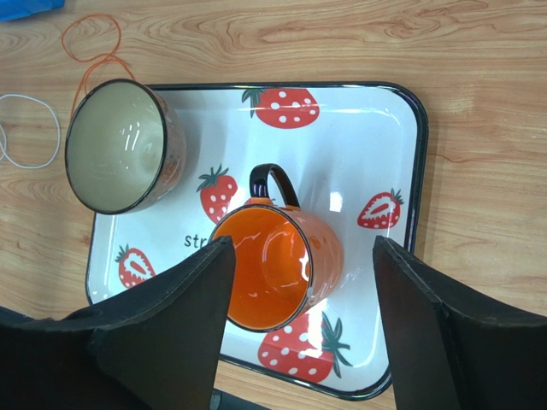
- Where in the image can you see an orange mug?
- 273,265
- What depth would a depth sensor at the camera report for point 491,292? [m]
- I'd say 0.27 m.
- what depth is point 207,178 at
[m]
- About 0.39 m from the camera.
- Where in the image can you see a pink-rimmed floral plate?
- I don't see the pink-rimmed floral plate anywhere in the frame.
